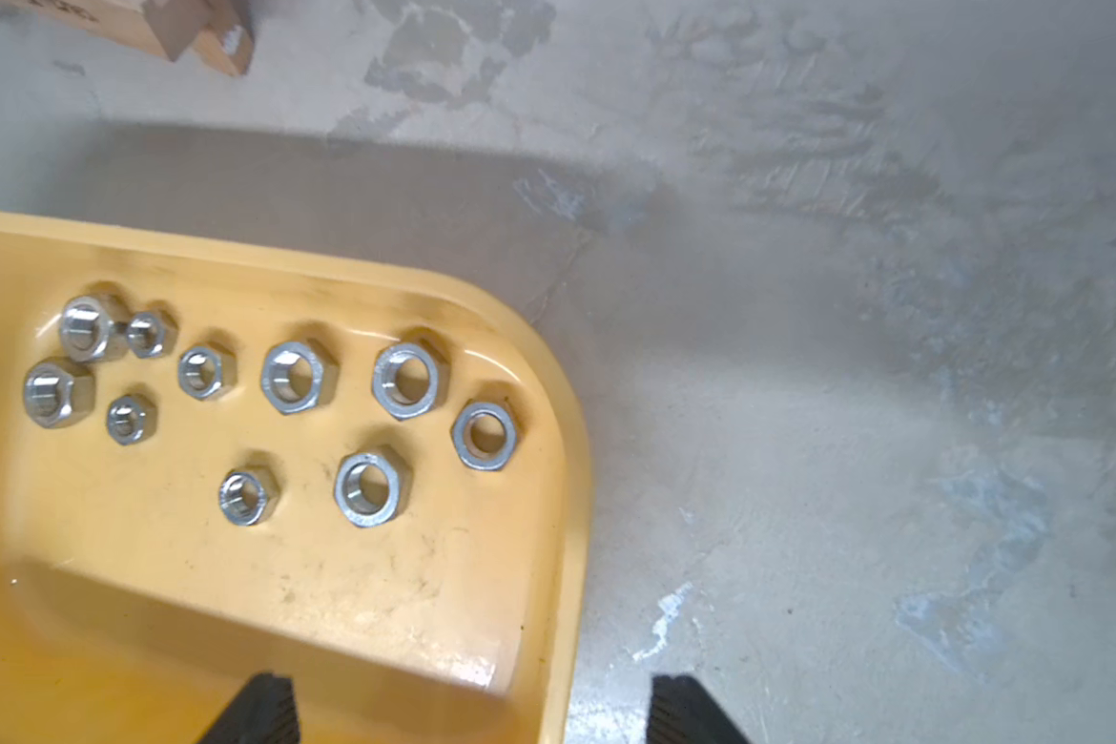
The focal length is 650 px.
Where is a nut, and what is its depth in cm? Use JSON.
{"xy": [59, 387], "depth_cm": 26.2}
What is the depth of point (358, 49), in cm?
24.2
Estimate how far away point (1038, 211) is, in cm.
19.0
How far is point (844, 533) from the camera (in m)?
0.201
